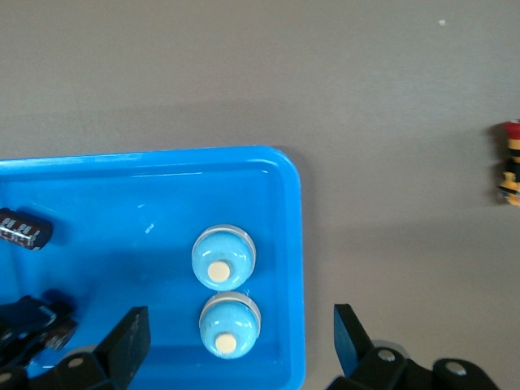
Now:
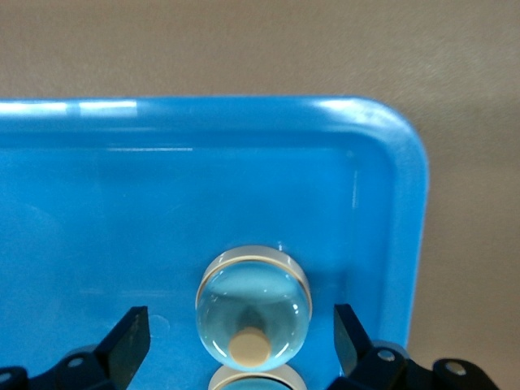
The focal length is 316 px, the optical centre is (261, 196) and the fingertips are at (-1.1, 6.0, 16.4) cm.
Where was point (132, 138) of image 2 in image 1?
[151, 169]
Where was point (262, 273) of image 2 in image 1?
[226, 236]
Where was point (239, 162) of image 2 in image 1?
[211, 180]
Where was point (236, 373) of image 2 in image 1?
[216, 298]
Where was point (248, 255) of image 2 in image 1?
[219, 228]
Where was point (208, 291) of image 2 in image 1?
[198, 247]
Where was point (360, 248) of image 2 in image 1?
[277, 224]
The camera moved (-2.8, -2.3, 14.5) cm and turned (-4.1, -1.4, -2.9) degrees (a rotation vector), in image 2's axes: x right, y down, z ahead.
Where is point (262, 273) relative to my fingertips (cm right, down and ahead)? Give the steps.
Same point in image 1: (226, 236)
Lens distortion: small
Without the rotation = (226, 236) rotated by (4.1, 1.4, 2.9) degrees = (233, 212)
Disparity in y = 212 − 273 = -61 px
Pixels from centre = 212 − 196 = 16 px
Depth = (focal length × move down − pixels from centre × move ahead) / disparity = (316 × (-2.3) − 16 × 14.5) / (-61) = (-726.8 − 232) / (-61) = -958.8 / (-61) = 15.7 cm
Right of the camera = (x − centre x) × depth / focal length = (262 − 261) × 15.7 / 316 = 0.0 cm
Down from the camera = (y − centre y) × depth / focal length = (273 − 196) × 15.7 / 316 = 3.8 cm
From the fingertips = (right, down, depth) − fingertips = (0.0, 3.8, 15.7) − (-1.1, 6.0, 16.4) = (1.1, -2.2, -0.7) cm
Between the fingers? no
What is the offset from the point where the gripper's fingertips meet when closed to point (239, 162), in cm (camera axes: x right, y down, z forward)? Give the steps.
Same point in image 1: (211, 180)
Lens distortion: small
Without the rotation = (211, 180) rotated by (4.1, 1.4, 2.9) degrees = (220, 155)
Disparity in x = 220 − 239 = -19 px
Pixels from centre = 220 − 261 = -41 px
Depth = (focal length × move right − pixels from centre × move ahead) / disparity = (316 × (-2.8) − (-41) × 14.5) / (-19) = (-884.8 − (-594.5)) / (-19) = -290.3 / (-19) = 15.3 cm
Right of the camera = (x − centre x) × depth / focal length = (239 − 261) × 15.3 / 316 = -1.1 cm
Down from the camera = (y − centre y) × depth / focal length = (162 − 196) × 15.3 / 316 = -1.6 cm
From the fingertips = (right, down, depth) − fingertips = (-1.1, -1.6, 15.3) − (-1.1, 6.0, 16.4) = (0.0, -7.6, -1.1) cm
Between the fingers? no
